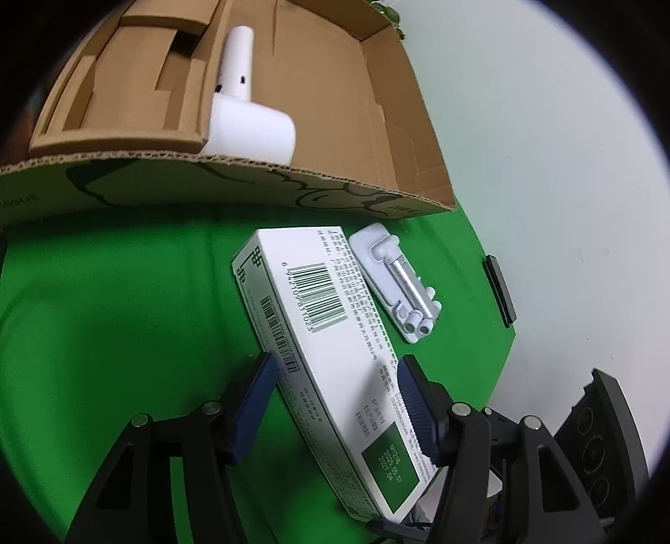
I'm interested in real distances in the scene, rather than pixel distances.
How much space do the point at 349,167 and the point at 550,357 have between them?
0.672 metres

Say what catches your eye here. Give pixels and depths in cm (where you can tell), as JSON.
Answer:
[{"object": "green label", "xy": [391, 468], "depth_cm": 11.3}, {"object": "cardboard box", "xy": [318, 184], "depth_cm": 13.8}, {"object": "white folded phone stand", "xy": [398, 280], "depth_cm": 22.0}, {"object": "green cloth", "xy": [105, 314]}]

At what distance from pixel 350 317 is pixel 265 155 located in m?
0.101

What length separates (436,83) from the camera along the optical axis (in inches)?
22.90

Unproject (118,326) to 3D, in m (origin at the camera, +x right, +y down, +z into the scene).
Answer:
(-0.106, 0.019, 0.089)

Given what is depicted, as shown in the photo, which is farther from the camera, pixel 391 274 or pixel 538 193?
pixel 538 193

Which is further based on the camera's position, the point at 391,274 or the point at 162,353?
the point at 391,274

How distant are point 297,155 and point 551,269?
2.053 ft

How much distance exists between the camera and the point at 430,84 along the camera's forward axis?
600mm

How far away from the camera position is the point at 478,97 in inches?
19.87

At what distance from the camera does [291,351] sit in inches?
4.53

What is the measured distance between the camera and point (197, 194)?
0.119 m

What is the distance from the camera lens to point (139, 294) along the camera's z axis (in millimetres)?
102

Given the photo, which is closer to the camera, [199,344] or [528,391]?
[199,344]

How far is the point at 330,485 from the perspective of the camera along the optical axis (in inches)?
4.98

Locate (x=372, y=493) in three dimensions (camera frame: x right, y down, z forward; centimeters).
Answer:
(1.8, 10.6, 10.1)

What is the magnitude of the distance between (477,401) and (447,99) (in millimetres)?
787

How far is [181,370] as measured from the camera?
105 millimetres
